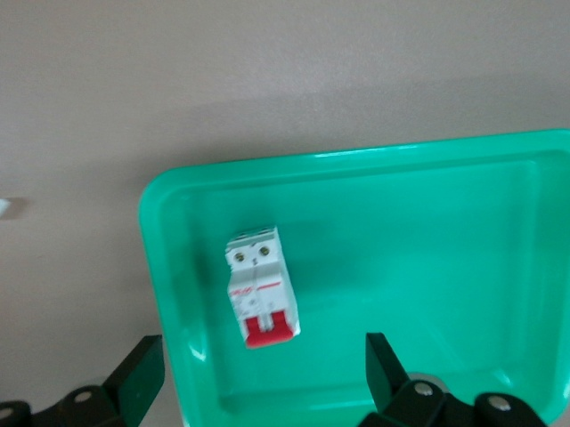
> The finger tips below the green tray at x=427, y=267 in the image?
yes
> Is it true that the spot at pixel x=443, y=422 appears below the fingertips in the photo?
yes
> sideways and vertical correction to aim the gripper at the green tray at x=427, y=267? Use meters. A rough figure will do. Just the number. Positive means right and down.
(0.13, 0.00)
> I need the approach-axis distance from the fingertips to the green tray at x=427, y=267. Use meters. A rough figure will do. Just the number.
0.13
